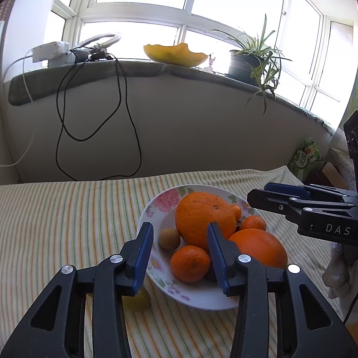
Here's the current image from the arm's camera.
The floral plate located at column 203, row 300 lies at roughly 12.9 cm from the camera.
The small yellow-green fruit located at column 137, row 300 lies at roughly 12.1 cm from the camera.
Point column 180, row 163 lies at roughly 54.9 cm from the camera.
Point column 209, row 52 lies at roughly 96.7 cm from the camera.
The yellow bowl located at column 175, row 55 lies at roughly 33.6 cm from the camera.
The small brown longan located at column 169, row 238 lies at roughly 17.7 cm from the camera.
